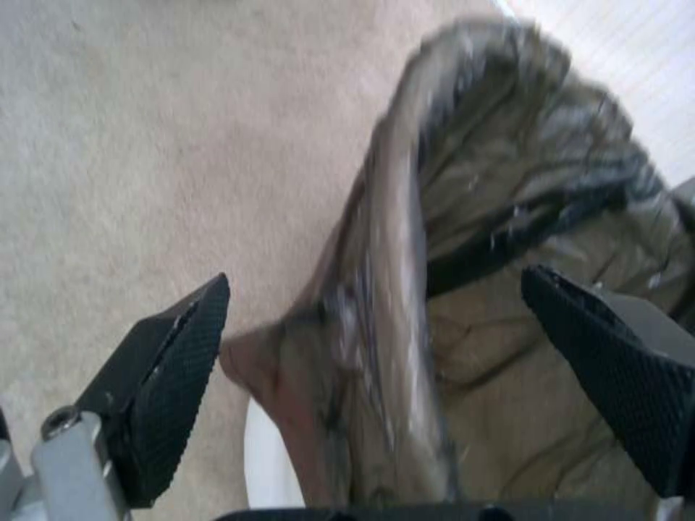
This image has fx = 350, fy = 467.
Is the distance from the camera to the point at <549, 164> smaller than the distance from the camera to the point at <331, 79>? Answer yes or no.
yes
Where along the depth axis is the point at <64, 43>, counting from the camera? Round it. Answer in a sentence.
The distance between the lens and the point at <64, 43> is 34 cm.
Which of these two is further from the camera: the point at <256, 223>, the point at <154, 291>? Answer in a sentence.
Seen from the camera, of the point at <256, 223> and the point at <154, 291> the further one is the point at <256, 223>.
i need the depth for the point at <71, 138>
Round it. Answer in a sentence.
The distance between the lens and the point at <71, 138> is 31 cm.
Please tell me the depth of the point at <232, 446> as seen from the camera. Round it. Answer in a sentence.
The camera sees the point at <232, 446> at a depth of 29 cm.
